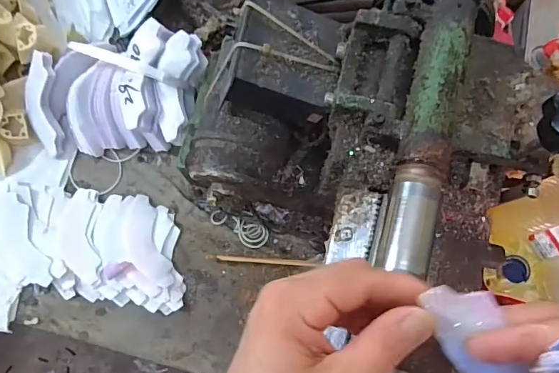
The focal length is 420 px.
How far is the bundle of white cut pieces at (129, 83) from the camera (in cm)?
50.1
